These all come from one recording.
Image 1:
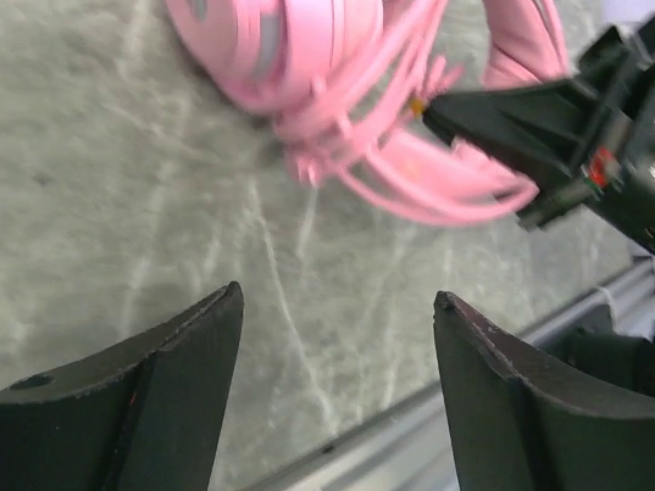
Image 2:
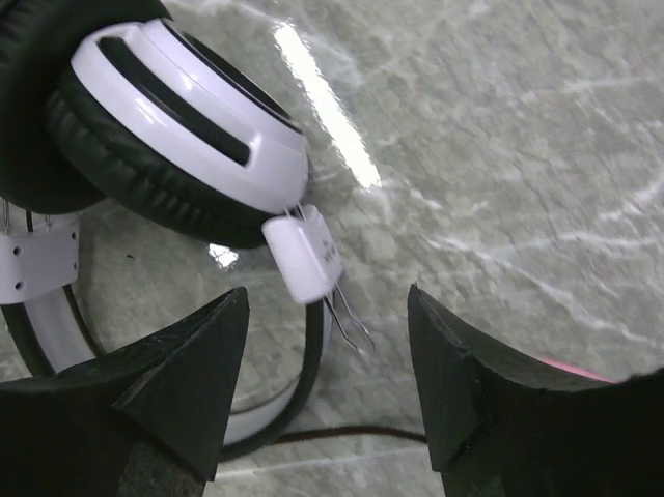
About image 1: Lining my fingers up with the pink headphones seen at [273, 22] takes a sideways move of 24mm left.
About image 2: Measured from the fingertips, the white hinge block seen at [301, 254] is 18mm away.
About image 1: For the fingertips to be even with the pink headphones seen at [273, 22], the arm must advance 82mm.
